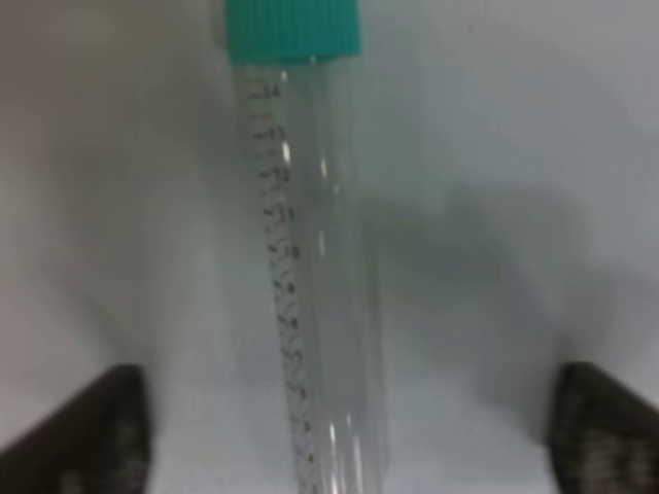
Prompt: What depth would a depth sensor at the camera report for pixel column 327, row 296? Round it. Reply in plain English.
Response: That's 5 inches.

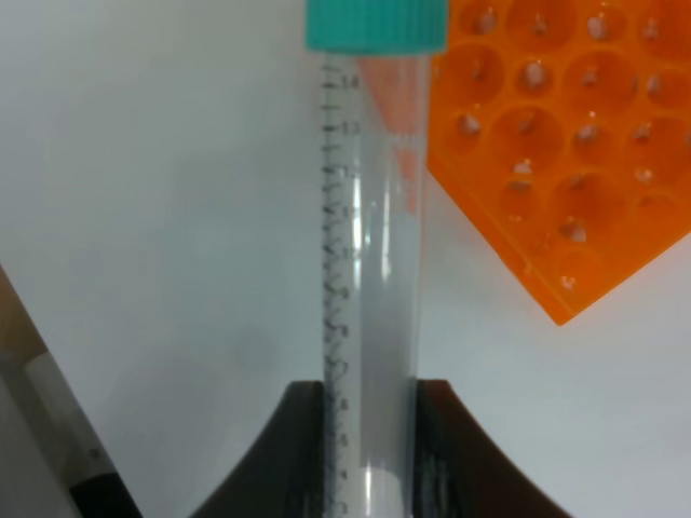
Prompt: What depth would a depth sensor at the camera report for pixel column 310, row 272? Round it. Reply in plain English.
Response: That's 13 inches.

